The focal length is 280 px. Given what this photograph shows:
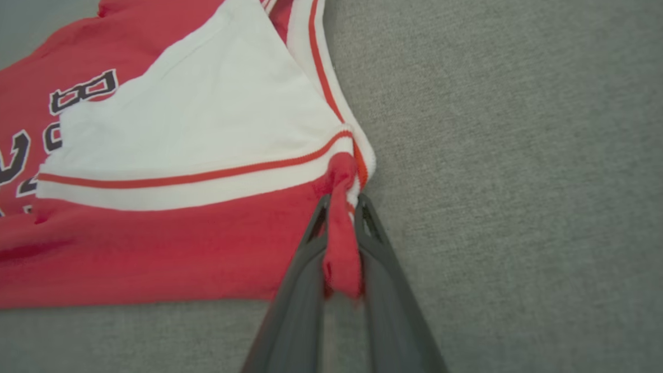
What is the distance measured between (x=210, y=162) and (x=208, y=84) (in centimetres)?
4.4

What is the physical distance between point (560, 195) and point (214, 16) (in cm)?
18.9

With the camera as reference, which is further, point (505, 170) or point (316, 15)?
point (316, 15)

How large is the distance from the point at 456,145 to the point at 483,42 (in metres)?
0.05

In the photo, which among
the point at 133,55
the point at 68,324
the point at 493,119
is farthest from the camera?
the point at 133,55

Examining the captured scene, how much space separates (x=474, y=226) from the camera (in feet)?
0.32

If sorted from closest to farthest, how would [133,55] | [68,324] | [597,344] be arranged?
[597,344] < [68,324] < [133,55]

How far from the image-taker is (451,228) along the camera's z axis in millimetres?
99

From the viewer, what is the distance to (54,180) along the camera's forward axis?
0.14 meters

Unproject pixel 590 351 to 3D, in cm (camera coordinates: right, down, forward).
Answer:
(7.8, 5.0, 8.0)

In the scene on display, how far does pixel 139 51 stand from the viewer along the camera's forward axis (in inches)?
6.79

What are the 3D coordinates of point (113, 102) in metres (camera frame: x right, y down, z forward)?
(-0.125, -0.048, 0.155)

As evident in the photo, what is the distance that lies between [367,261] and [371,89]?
0.08 meters

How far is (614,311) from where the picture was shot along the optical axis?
0.263 ft

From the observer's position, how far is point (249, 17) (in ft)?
0.47

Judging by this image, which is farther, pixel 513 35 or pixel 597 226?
pixel 513 35

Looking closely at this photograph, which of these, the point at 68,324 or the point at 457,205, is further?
the point at 68,324

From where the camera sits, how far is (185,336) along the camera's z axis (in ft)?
0.36

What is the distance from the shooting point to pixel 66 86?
181mm

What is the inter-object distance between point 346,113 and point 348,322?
8.1 centimetres

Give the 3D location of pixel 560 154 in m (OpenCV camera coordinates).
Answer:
(0.083, -0.012, 0.097)

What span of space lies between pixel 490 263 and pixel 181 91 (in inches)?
6.27

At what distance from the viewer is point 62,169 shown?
0.14 meters
